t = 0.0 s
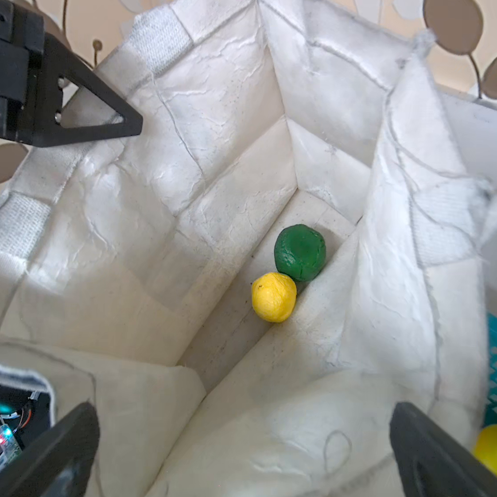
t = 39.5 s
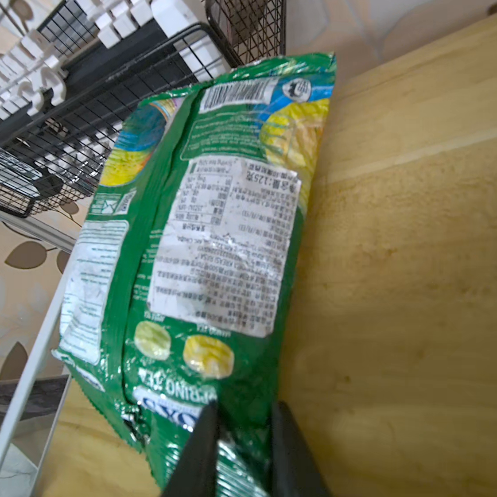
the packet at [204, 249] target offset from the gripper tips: Left: 1 centimetre, up: 4 centimetres, forward: 3 centimetres.
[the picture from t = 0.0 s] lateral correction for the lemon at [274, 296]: Right.
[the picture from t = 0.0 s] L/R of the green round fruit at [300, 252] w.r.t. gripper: Right.
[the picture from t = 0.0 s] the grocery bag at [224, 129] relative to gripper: Left: 2 centimetres, up: 5 centimetres, forward: 25 centimetres.
